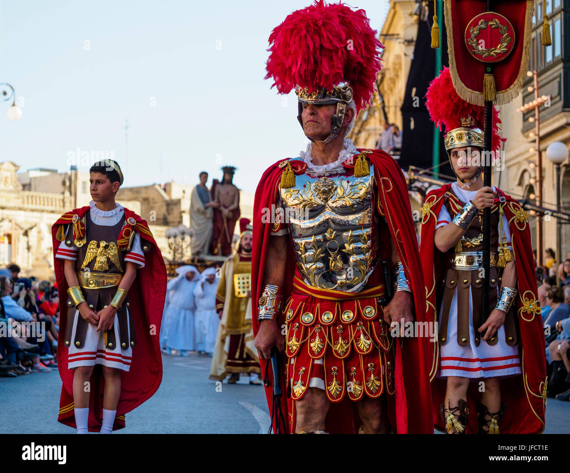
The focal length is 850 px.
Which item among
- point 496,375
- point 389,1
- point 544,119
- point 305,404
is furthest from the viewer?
point 389,1

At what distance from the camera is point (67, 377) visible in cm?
623

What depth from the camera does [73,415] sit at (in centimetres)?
629

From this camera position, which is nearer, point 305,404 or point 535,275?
point 305,404

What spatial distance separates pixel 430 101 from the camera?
20.7 ft

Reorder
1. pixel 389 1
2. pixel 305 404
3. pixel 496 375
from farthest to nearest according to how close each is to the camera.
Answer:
pixel 389 1, pixel 496 375, pixel 305 404

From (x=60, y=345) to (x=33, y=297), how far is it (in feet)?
28.2

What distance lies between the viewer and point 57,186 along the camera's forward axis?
69.7 meters

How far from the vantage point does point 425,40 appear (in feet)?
72.3

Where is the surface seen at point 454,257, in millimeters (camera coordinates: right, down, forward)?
(1163, 141, 5812)

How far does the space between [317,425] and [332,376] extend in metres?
0.26

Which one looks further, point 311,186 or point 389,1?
point 389,1

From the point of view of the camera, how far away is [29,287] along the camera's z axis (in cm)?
1436

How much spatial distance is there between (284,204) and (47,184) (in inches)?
2729

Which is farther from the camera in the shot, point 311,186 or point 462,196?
point 462,196

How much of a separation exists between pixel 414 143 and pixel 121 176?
1744cm

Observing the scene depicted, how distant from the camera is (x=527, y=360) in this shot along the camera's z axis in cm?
568

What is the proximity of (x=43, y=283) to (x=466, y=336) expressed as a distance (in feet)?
45.0

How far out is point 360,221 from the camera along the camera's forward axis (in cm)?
436

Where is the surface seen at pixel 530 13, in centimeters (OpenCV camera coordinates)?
(163, -147, 562)

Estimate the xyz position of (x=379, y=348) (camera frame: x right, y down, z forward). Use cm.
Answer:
(48, 56, 427)

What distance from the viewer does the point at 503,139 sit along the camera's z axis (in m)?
6.21
